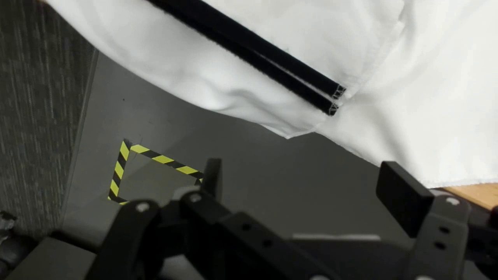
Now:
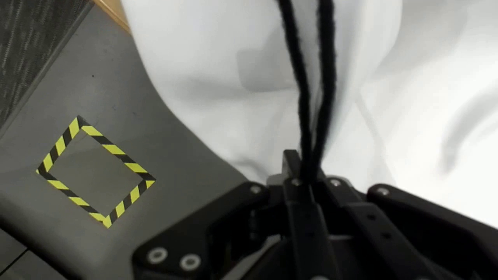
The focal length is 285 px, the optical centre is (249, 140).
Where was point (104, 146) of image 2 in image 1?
[154, 159]
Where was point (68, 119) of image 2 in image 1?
[117, 145]
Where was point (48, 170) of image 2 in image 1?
[117, 194]
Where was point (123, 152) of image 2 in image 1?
[171, 159]
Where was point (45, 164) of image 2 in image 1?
[113, 190]
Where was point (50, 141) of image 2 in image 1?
[110, 169]
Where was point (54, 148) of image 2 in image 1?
[115, 174]
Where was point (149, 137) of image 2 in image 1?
[189, 138]
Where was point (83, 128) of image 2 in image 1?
[132, 148]
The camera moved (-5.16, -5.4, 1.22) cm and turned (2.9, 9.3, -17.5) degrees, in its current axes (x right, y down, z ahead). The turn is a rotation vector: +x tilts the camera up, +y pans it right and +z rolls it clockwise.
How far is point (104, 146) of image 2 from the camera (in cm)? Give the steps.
In image 1: (154, 159)
Lens distortion: small
Without the rotation = (154, 159) rotated by (-2.9, -9.3, 17.5) degrees = (96, 136)
Parallax in y = 136 - 146 = -10 px
Pixels from centre = 136 - 140 = -4 px
Depth = (focal length * move down - pixels from centre * move ahead) / parallax = (285 * (-5.4) - (-4) * 1.22) / (-10) = (-1539 - (-4.88)) / (-10) = -1534.12 / (-10) = 153.4 cm
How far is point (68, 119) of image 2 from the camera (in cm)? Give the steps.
In image 1: (117, 145)
Lens distortion: small
Without the rotation = (117, 145) rotated by (-2.9, -9.3, 17.5) degrees = (60, 109)
Parallax in y = 109 - 119 = -10 px
Pixels from centre = 109 - 140 = -31 px
Depth = (focal length * move down - pixels from centre * move ahead) / parallax = (285 * (-5.4) - (-31) * 1.22) / (-10) = (-1539 - (-37.82)) / (-10) = -1501.18 / (-10) = 150.1 cm
